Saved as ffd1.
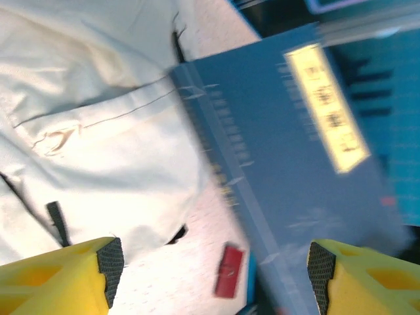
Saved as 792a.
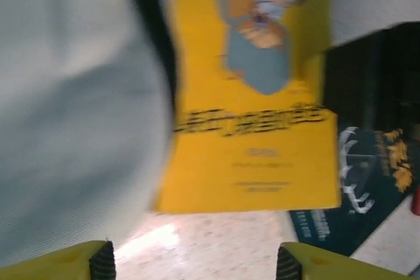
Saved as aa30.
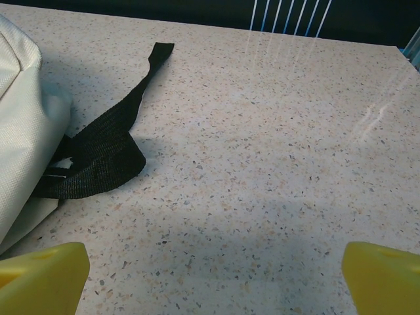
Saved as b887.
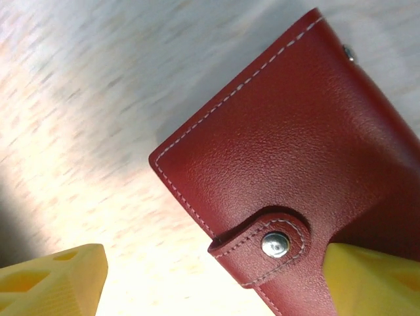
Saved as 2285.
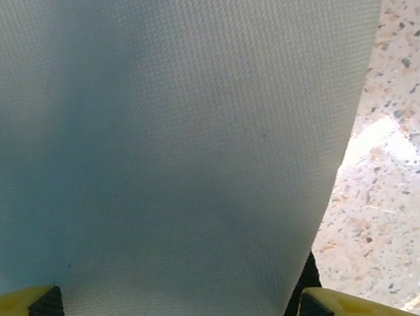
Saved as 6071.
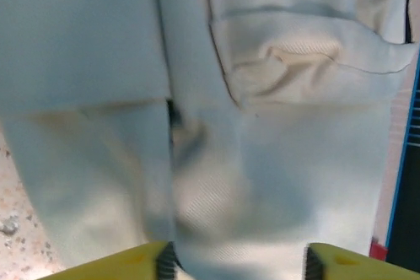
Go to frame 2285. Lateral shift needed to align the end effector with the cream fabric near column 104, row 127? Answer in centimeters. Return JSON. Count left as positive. {"left_cm": 1.8}
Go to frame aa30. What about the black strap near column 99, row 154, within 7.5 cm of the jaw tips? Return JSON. {"result": false}
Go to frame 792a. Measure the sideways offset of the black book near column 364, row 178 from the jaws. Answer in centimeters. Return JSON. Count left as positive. {"left_cm": -16.2}
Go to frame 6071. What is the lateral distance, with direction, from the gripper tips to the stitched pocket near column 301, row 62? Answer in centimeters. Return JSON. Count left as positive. {"left_cm": -2.6}
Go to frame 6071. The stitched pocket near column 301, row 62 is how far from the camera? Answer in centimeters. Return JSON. {"result_cm": 13.9}
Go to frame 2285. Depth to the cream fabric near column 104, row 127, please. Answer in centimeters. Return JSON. {"result_cm": 9.4}
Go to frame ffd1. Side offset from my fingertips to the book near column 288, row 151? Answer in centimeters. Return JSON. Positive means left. {"left_cm": -4.5}
